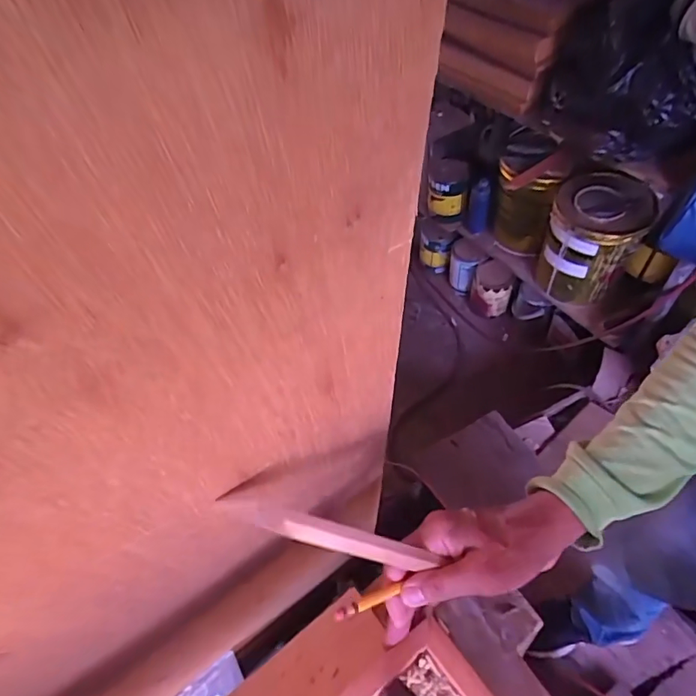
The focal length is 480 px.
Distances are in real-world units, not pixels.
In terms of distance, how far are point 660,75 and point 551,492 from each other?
1209 millimetres

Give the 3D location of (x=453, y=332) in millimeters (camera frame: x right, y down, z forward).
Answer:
(470, -68, 2136)

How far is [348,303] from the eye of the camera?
24.8cm

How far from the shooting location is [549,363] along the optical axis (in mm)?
1960

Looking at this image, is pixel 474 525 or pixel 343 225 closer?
pixel 343 225

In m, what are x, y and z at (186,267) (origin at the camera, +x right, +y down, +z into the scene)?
(-0.054, -0.027, 0.160)

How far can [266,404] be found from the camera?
10.64 inches

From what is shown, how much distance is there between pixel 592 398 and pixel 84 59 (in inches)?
71.07

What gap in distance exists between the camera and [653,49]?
1115 mm

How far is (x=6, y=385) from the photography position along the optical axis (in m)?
0.15

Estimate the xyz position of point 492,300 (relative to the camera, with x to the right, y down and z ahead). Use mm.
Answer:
(669, -221, 2232)

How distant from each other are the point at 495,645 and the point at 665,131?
1.26m

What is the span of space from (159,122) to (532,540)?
361 mm

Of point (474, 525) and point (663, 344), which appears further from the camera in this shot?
point (663, 344)

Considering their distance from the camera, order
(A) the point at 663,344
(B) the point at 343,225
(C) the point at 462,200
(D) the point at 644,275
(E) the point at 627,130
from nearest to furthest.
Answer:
(B) the point at 343,225 → (E) the point at 627,130 → (A) the point at 663,344 → (D) the point at 644,275 → (C) the point at 462,200

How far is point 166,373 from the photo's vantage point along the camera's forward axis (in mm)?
192

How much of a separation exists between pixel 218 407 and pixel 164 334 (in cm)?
7.3

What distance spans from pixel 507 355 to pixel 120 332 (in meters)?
1.96

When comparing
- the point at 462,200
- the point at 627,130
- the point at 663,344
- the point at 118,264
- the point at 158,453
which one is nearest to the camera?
the point at 118,264

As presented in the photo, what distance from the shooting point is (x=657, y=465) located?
0.36 meters

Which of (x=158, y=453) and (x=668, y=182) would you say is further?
(x=668, y=182)

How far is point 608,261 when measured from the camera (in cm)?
163.7

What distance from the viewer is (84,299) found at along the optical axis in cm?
14.3
